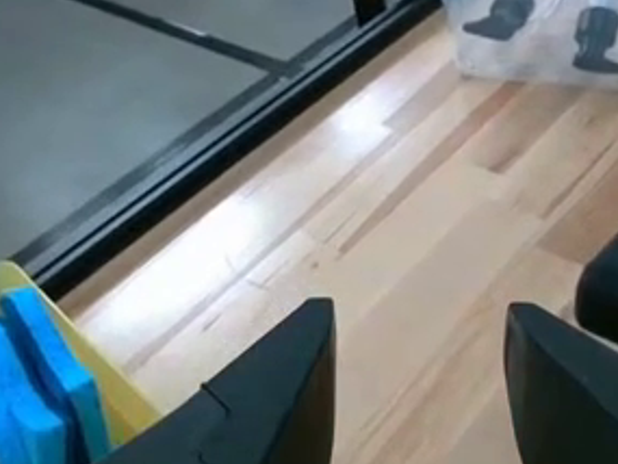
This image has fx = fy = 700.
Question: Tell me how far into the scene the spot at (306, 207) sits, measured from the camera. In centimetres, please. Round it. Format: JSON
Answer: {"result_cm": 49}

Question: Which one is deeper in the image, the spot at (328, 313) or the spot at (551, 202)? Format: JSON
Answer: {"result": "spot at (551, 202)"}

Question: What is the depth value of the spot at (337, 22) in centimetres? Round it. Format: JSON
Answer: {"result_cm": 252}

